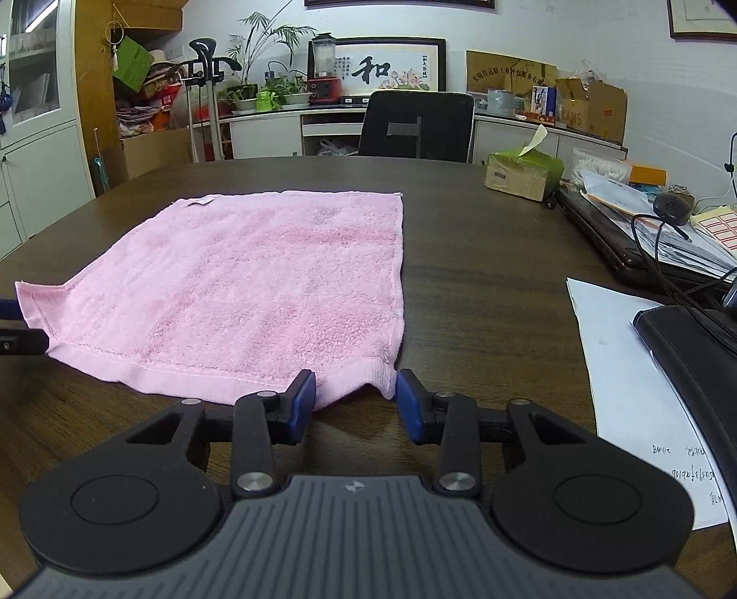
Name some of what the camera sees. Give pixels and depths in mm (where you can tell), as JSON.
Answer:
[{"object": "towel", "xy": [258, 286], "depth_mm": 241}, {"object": "green tissue box", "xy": [525, 173], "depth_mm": 414}, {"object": "white sheet", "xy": [636, 392], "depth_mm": 147}, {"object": "table", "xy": [484, 277], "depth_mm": 255}, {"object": "black case", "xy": [691, 350]}]

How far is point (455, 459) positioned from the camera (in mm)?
65

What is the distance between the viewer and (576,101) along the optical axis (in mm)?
1253

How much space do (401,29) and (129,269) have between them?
2.073m

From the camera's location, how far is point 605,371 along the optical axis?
163 millimetres

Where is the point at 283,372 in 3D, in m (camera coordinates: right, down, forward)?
(-0.038, 0.036, 0.172)

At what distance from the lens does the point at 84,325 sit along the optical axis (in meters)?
0.204

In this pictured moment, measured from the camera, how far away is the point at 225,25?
159.8 cm

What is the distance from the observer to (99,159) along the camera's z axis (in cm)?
107.9

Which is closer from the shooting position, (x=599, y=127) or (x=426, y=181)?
(x=426, y=181)

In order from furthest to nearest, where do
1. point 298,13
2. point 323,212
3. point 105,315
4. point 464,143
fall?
point 298,13, point 464,143, point 323,212, point 105,315

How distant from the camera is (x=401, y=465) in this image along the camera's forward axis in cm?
13.2

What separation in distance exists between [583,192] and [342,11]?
2.009 m

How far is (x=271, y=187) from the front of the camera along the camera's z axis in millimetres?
474

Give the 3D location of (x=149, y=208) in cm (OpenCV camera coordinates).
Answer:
(-32.2, -14.7, 44.6)

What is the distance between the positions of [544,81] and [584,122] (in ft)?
1.587

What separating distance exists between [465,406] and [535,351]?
0.120m

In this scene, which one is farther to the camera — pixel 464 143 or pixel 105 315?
pixel 464 143
